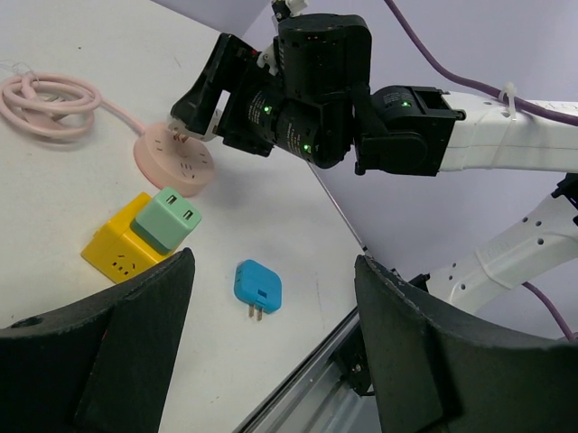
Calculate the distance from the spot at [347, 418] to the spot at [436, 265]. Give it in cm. 43.6 centimetres
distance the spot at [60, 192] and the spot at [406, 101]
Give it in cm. 32.9 centimetres or so.
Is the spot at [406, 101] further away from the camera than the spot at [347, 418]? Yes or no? no
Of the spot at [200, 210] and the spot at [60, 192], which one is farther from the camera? It's the spot at [200, 210].
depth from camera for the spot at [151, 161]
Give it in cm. Somewhere near 41.4 centimetres.
